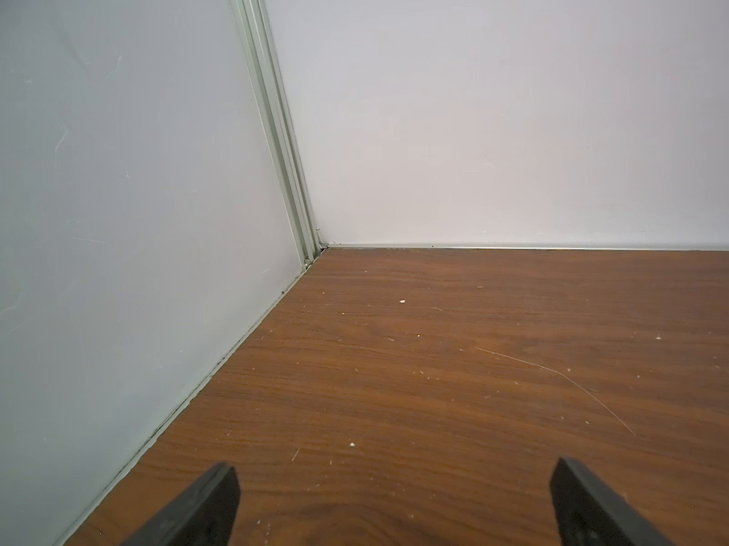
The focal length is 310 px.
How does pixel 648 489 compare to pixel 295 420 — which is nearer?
pixel 648 489

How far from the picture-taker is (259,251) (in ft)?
1.432

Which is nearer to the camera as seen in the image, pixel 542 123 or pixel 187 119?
pixel 187 119

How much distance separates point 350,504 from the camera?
18.3 centimetres

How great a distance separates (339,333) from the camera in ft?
1.075

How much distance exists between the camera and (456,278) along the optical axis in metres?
0.386

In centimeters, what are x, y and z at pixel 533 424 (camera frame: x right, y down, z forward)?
(12.2, 10.2, 20.8)

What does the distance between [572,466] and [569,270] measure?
0.354 m

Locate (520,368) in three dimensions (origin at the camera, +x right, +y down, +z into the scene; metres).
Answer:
(0.134, 0.077, 0.251)

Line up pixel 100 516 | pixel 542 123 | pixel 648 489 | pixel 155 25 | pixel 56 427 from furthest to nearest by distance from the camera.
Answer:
1. pixel 542 123
2. pixel 155 25
3. pixel 56 427
4. pixel 100 516
5. pixel 648 489

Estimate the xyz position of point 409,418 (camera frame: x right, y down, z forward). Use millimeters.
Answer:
(35, 106, 228)

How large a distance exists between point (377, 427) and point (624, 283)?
318 mm

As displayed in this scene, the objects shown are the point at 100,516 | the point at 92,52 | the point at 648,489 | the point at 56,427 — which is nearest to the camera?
the point at 648,489

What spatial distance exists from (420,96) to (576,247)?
11.45 inches

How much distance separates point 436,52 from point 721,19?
0.271 m

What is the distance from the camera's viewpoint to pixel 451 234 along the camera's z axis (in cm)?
48.2

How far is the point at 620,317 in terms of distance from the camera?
0.284 meters

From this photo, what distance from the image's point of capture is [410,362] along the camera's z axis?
27.7 cm

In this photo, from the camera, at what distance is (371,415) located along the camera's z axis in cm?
23.6

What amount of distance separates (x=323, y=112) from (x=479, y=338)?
37.1 cm

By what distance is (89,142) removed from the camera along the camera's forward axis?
25.9 centimetres

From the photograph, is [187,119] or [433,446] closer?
[433,446]

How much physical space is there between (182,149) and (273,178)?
0.137m
